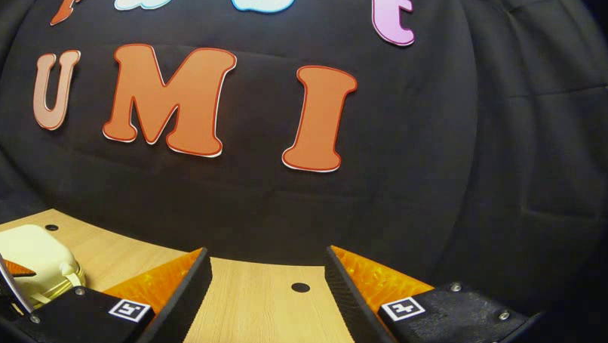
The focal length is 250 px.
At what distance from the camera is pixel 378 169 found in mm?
654

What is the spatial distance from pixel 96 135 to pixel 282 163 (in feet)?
1.791

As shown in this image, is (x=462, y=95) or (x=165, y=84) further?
(x=462, y=95)

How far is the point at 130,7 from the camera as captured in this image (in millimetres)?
416

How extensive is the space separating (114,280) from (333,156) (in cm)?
69.2

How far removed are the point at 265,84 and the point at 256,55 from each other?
0.087m

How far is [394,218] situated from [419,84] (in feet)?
1.485

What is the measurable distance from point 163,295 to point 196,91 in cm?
55.3

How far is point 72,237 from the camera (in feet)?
1.569

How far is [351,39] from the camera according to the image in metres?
0.544

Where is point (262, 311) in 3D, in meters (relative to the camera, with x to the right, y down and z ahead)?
(-0.081, 0.393, 0.494)

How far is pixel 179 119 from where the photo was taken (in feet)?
1.725

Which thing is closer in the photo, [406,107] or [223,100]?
[223,100]

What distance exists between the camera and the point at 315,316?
0.508m

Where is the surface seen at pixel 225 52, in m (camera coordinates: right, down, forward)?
(-0.185, -0.327, 0.500)

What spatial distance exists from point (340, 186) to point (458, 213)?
1.547ft

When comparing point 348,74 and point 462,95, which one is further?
point 462,95

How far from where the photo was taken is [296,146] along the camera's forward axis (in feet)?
1.960

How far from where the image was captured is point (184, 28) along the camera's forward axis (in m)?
0.469

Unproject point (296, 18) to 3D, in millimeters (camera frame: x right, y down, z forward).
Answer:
(-4, -443, 509)

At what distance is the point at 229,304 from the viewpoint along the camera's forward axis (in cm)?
49.5
